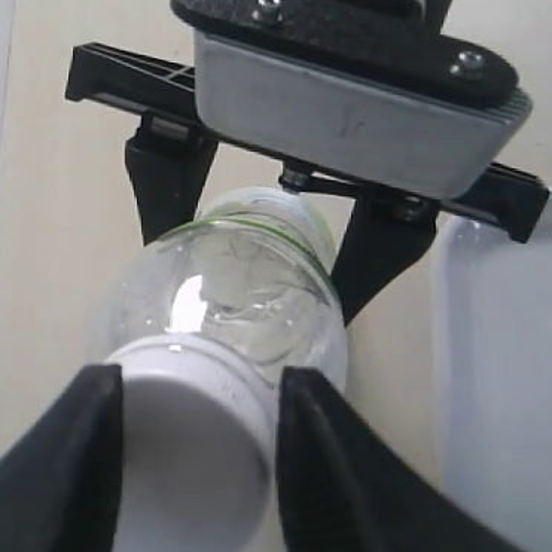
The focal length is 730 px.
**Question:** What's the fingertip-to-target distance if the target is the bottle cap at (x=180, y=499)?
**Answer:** It's 0.6 inches.

